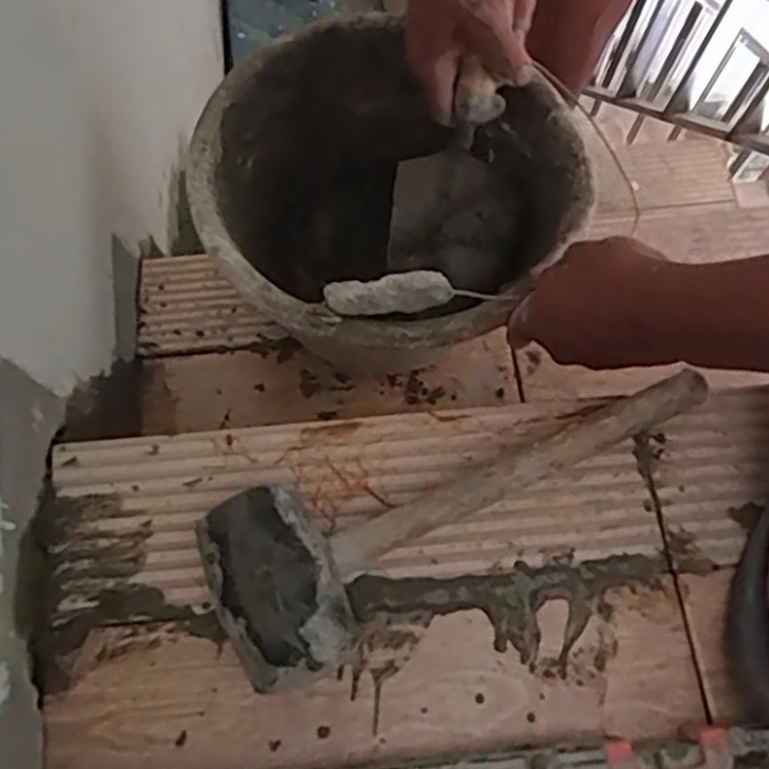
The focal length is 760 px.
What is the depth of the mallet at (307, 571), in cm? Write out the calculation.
Edge pixels: (217, 620), (703, 377)
Real size ≈ 28.8 cm
Size in pixels = sqrt((703 - 217)^2 + (620 - 377)^2) = 543 px
Depth = focal length * real size / size in pixels = 760 * 28.8 / 543 = 40.3 cm
